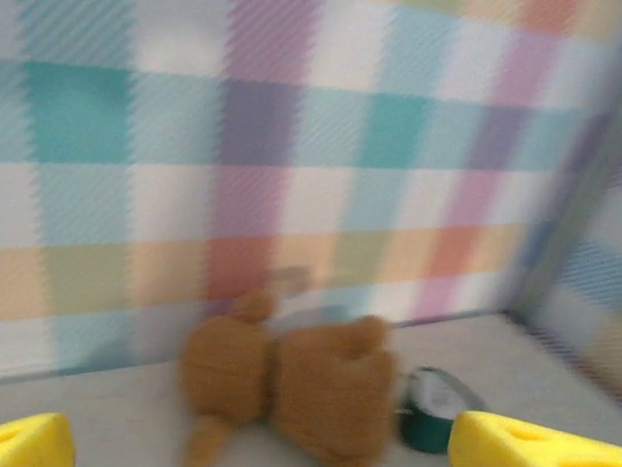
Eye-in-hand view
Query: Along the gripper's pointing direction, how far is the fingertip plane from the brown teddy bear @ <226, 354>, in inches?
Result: The brown teddy bear @ <226, 354> is 12.3 inches ahead.
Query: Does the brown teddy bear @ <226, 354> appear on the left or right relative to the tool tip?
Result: Should be left.
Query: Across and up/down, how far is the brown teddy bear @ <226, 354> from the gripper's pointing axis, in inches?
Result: In the end effector's frame, pointing the fingers straight at the brown teddy bear @ <226, 354> calls for a shift of 1.3 inches to the left and 8.4 inches down.
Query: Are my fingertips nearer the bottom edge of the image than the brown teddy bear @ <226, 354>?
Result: Yes.
